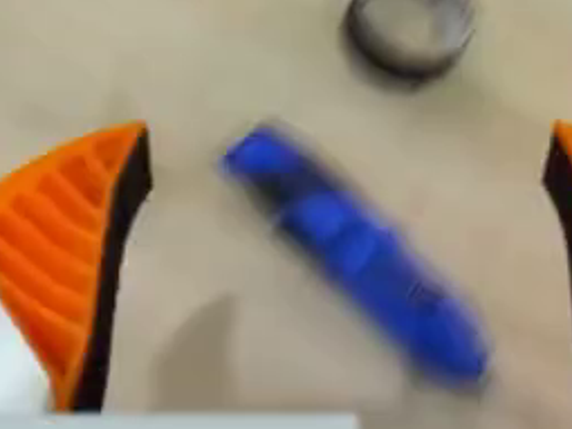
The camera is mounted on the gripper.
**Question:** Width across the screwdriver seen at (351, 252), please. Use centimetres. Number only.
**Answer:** 5.3

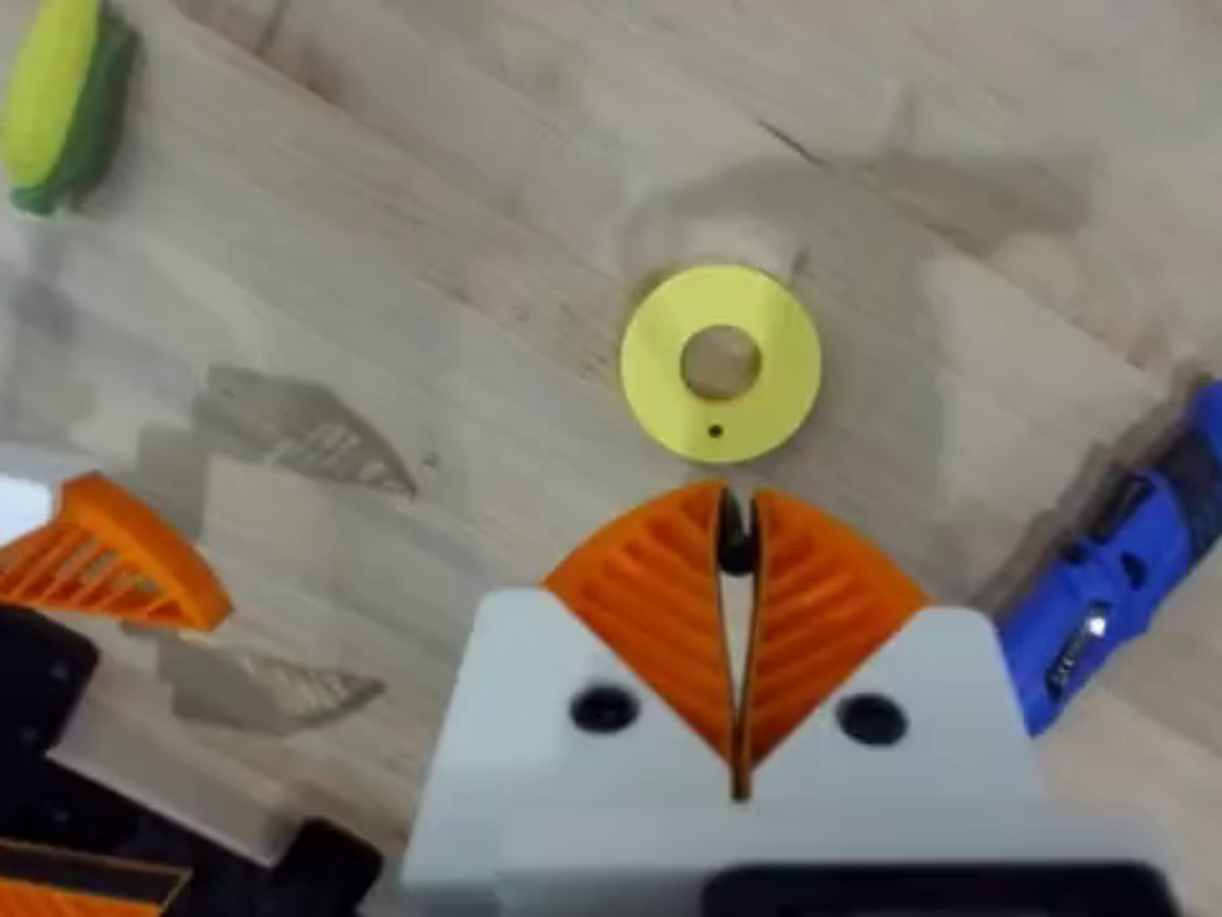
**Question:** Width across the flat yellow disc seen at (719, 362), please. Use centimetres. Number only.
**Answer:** 8.7

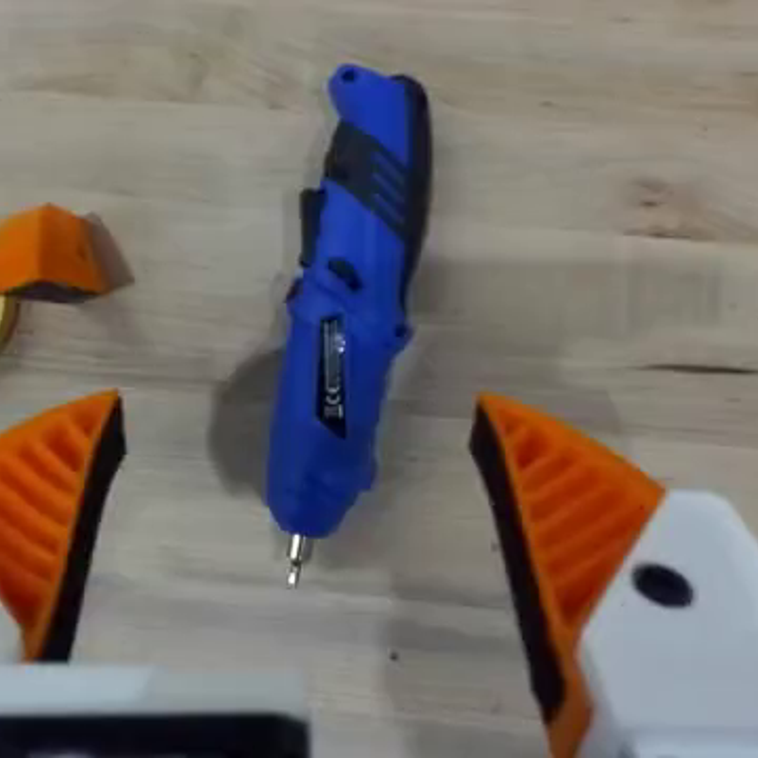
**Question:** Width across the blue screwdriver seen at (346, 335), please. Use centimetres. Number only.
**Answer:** 5.5

